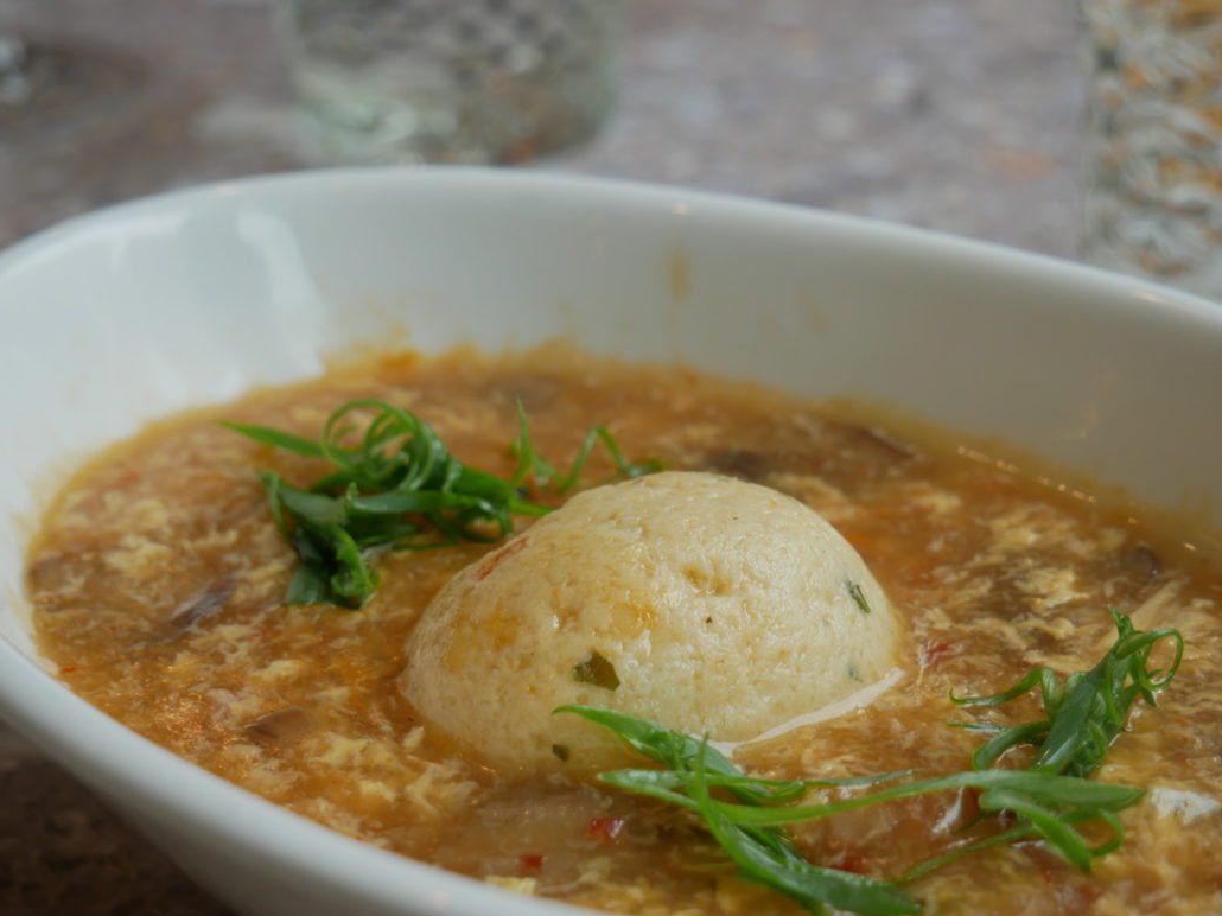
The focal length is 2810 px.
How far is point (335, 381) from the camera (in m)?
0.392
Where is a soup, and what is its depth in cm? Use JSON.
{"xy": [967, 616], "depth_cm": 33.6}
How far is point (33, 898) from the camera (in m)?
0.331
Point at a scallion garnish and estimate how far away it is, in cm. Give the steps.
Pixel: (1003, 794)
Opposite edges: (597, 777), (1168, 681)
Size in the image = sqrt((1168 - 597)**2 + (777 - 681)**2) = 579 px
Physical size ~ 6.0 cm
Depth = focal length * physical size / size in the image = 2810 * 6.0 / 579 = 29.1 cm
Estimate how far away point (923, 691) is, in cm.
32.1
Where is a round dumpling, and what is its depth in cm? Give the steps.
Pixel: (650, 623)
Opposite edges: (408, 666), (878, 584)
Size in the image = sqrt((878 - 408)**2 + (666 - 584)**2) = 477 px
Physical size ~ 5.3 cm
Depth = focal length * physical size / size in the image = 2810 * 5.3 / 477 = 31.2 cm
